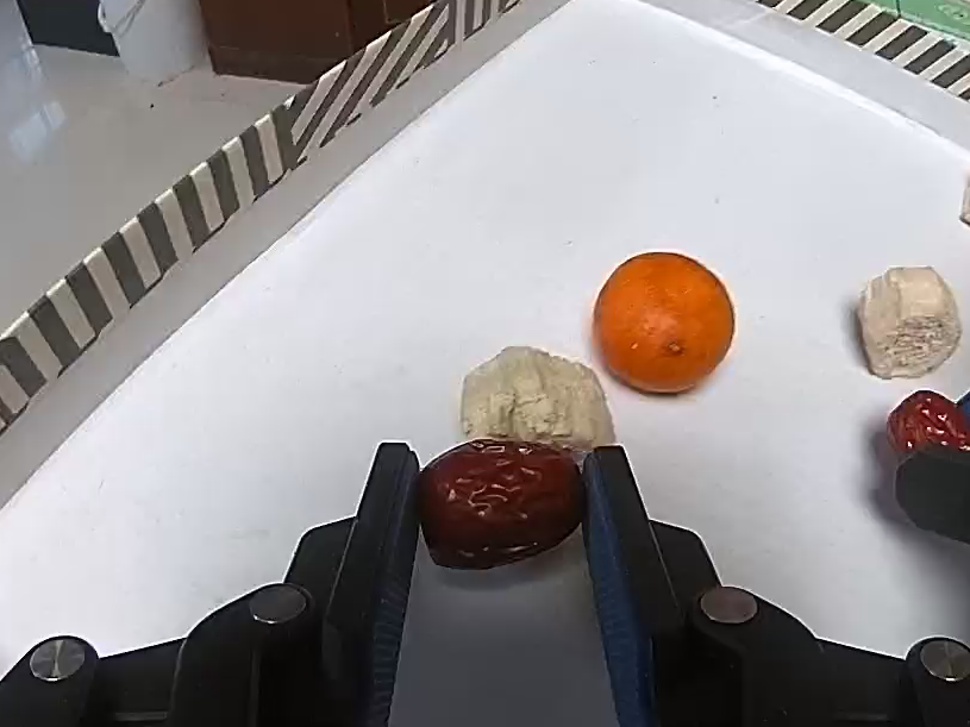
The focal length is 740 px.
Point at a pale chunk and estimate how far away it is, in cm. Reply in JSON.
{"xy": [533, 396], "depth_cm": 12.8}
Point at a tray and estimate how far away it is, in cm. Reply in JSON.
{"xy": [221, 186], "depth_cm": 15.4}
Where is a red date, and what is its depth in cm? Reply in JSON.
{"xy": [501, 503], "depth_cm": 10.9}
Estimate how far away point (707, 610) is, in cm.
7.7
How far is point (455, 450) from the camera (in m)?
0.116
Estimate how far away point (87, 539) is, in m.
0.128
